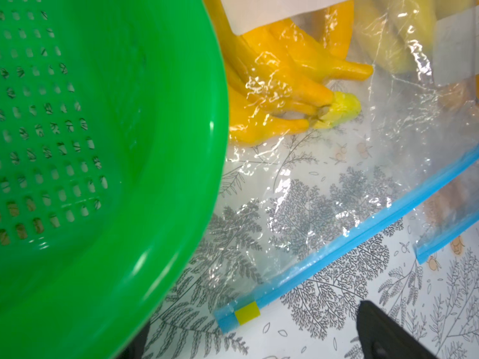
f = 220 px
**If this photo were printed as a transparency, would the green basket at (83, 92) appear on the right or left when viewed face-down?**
right

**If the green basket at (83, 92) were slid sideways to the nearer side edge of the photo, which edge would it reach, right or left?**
left

